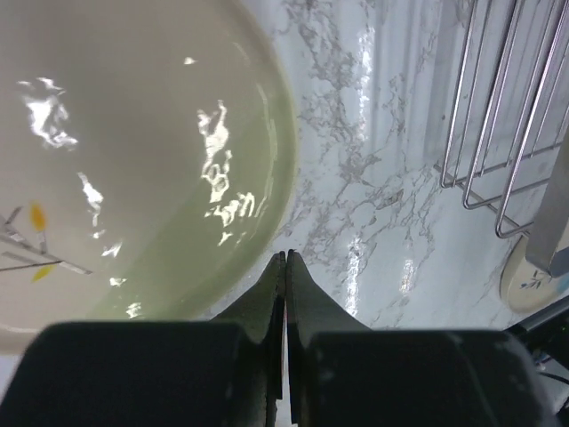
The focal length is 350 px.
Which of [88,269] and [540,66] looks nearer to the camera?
[88,269]

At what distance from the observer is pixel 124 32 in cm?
14.7

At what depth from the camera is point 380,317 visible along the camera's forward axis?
34.9 cm

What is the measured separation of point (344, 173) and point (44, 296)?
0.19m

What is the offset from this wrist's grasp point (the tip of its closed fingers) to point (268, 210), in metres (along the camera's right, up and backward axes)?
(-0.012, 0.021, -0.069)

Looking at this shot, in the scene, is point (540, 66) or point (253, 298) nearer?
point (253, 298)

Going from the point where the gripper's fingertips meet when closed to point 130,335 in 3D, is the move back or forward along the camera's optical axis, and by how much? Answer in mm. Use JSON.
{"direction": "back", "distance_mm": 116}

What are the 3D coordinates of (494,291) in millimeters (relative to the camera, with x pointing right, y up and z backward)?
(261, -97, -439)

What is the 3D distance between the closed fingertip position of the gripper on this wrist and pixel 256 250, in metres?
0.08

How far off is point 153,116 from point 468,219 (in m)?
0.29

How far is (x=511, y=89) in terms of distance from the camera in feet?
0.90

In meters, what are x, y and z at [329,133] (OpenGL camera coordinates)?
(0.025, 0.051, -0.220)

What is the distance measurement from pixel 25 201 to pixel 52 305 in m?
0.06

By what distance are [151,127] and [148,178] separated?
2.6 centimetres

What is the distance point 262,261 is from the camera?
0.810 feet

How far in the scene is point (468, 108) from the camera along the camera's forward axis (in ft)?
0.86

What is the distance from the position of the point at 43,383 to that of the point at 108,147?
0.15 meters

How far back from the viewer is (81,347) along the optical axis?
1.28 inches

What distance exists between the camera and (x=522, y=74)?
10.66 inches

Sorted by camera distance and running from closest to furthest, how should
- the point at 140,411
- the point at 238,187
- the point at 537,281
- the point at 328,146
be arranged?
the point at 140,411 < the point at 238,187 < the point at 328,146 < the point at 537,281

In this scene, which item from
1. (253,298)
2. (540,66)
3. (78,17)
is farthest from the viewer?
(540,66)

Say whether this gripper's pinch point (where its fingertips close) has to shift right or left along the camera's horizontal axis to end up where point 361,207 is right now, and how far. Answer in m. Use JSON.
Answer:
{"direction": "right", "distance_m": 0.056}

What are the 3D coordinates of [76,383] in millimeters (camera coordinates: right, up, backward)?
(-19, -15, -31)

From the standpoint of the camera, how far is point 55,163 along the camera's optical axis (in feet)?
0.51

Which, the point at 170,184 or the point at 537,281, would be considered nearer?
the point at 170,184

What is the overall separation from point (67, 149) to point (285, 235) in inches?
5.48

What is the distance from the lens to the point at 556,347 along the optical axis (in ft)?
1.90
